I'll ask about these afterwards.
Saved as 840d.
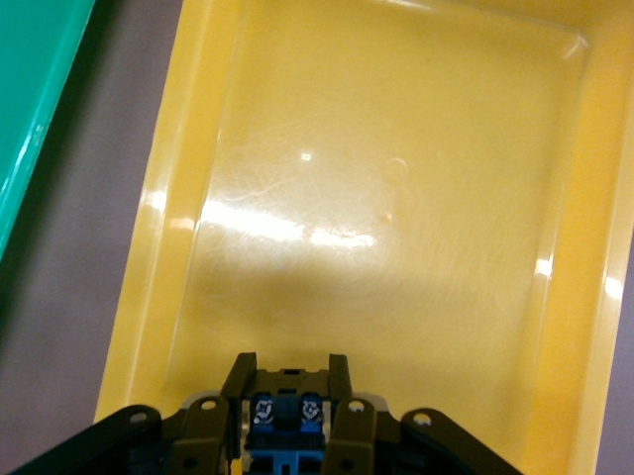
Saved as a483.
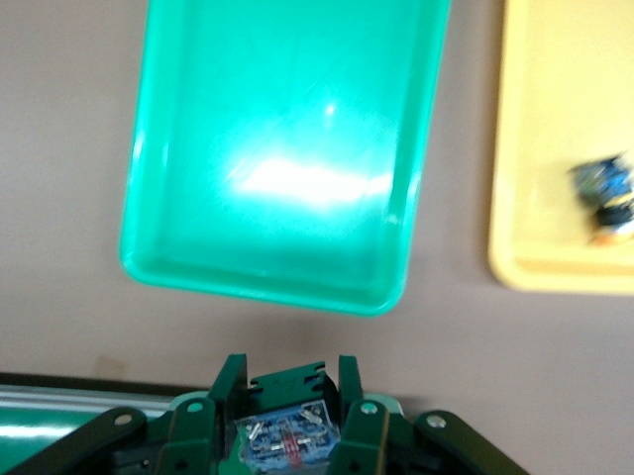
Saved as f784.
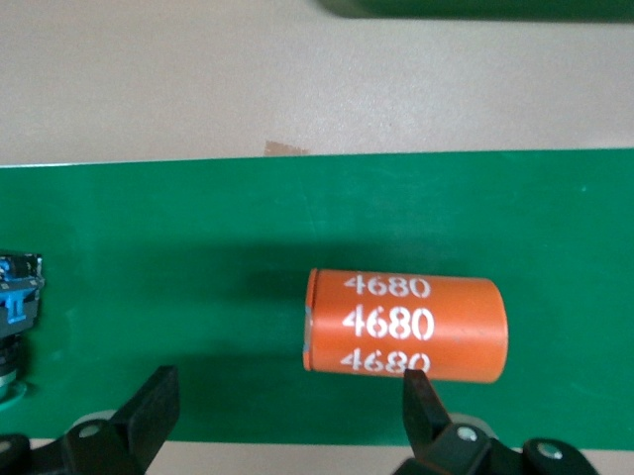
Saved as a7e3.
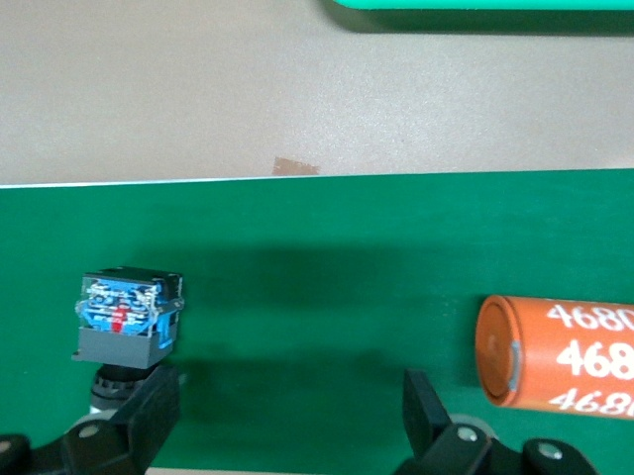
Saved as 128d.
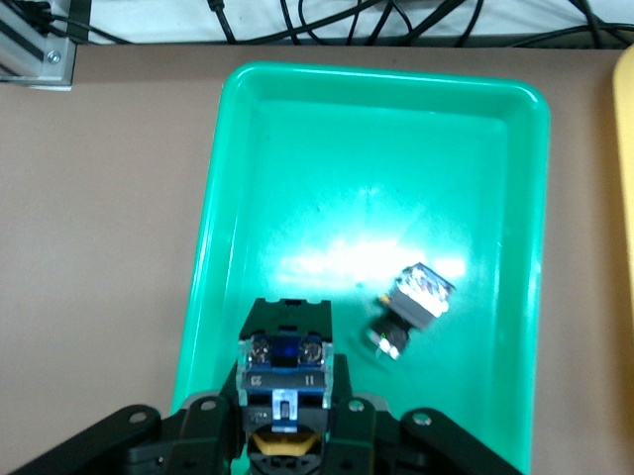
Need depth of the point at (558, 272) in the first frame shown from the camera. Roughly 23.4 cm.
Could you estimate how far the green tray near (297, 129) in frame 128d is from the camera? Maybe 32.3 cm.
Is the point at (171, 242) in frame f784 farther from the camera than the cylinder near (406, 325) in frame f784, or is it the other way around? The point at (171, 242) in frame f784 is the farther one.
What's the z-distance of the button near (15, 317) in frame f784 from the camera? About 18.5 cm.
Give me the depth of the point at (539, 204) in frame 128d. Estimated at 27.7 cm.
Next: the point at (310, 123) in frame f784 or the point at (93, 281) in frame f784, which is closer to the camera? The point at (93, 281) in frame f784 is nearer.
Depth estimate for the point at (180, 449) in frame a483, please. Approximately 9.1 cm.
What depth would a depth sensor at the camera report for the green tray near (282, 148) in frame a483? That's 35.4 cm.
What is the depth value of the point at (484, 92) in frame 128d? Roughly 29.3 cm.
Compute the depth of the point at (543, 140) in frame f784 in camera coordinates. Looks like 23.8 cm.
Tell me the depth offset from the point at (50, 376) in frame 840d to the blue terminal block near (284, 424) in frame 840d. Depth difference is -8.5 cm.
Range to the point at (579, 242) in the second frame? Roughly 36.5 cm from the viewpoint.
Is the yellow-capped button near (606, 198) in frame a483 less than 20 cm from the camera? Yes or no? no
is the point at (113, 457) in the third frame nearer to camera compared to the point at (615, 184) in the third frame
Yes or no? yes
